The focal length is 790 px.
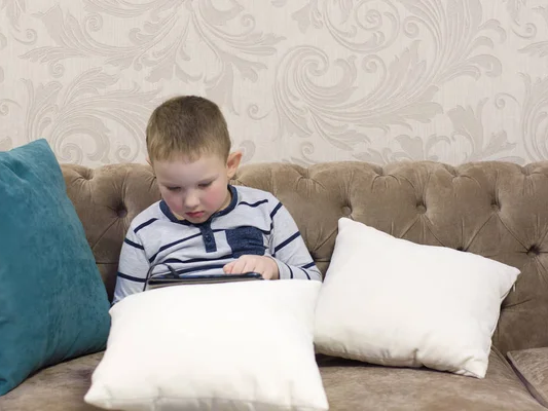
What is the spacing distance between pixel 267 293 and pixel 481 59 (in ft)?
3.68

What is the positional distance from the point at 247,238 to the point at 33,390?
59 cm

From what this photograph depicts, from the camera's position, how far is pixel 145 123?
7.03ft

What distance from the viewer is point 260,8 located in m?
2.12

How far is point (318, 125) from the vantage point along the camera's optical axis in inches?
85.3

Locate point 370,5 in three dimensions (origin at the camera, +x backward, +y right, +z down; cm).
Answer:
(-214, 26, -54)

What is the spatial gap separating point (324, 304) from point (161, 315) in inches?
18.2

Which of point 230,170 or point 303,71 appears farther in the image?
point 303,71

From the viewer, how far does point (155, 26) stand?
6.94 feet

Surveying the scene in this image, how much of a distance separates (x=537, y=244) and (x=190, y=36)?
3.44 ft

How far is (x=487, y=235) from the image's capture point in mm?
1953

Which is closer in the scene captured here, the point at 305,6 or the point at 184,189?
the point at 184,189

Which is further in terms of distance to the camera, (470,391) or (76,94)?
(76,94)

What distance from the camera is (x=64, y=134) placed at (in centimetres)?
214

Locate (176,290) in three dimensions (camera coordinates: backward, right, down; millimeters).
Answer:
(-1398, -173, 150)

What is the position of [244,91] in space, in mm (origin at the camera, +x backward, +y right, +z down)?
(-2144, -81, -309)

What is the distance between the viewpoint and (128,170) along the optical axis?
1.96 metres

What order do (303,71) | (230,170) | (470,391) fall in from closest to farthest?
(470,391) < (230,170) < (303,71)

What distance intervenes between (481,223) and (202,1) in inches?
36.9

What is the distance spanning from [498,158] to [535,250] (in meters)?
0.34

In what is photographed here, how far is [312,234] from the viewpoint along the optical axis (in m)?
1.93

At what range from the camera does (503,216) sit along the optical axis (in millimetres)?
1965

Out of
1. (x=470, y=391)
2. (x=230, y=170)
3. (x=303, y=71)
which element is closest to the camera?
(x=470, y=391)
